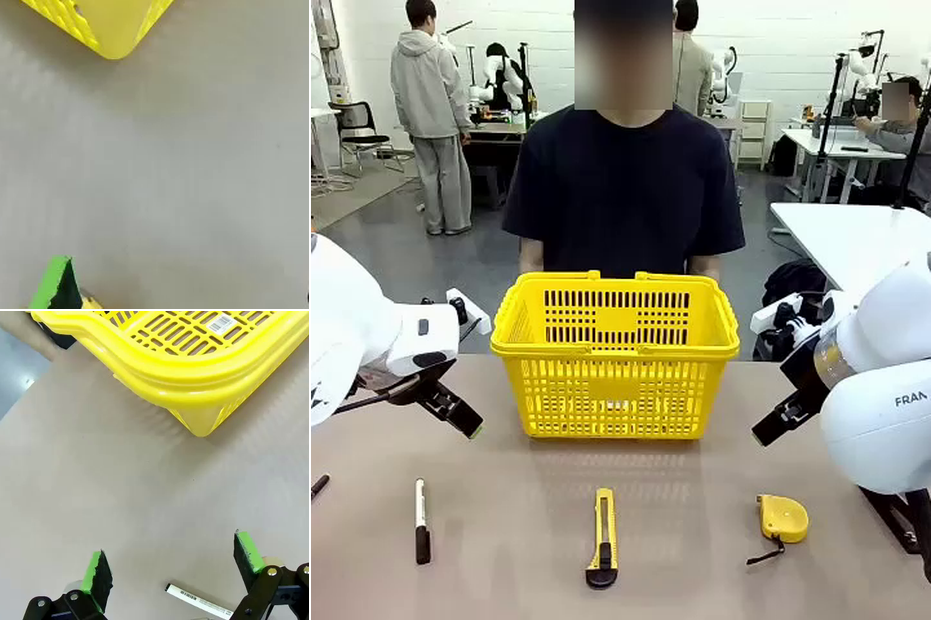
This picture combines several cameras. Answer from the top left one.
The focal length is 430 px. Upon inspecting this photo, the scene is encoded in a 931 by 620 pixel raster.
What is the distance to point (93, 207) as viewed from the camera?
25.3 cm

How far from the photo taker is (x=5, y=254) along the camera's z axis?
0.24 m

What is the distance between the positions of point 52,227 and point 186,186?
0.08m

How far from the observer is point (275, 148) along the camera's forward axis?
264 millimetres

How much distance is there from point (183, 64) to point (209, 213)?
0.09 meters

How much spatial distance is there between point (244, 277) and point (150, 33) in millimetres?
164

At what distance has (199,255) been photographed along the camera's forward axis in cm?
25.2

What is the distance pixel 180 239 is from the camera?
0.829 ft

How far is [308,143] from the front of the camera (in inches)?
10.45

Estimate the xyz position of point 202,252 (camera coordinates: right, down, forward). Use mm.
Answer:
(28, 59, 253)

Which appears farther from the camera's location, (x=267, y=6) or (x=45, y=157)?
(x=267, y=6)

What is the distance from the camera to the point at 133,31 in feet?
0.68

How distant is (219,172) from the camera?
0.852 feet

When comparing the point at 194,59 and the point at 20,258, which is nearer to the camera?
the point at 20,258

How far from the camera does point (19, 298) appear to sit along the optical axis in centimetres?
24.2

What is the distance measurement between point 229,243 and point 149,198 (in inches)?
2.16

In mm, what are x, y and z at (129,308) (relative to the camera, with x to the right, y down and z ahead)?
(-16, 91, 245)

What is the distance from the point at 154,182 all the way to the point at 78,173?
0.149 ft

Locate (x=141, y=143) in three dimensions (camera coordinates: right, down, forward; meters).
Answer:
(-0.008, -0.006, 0.259)
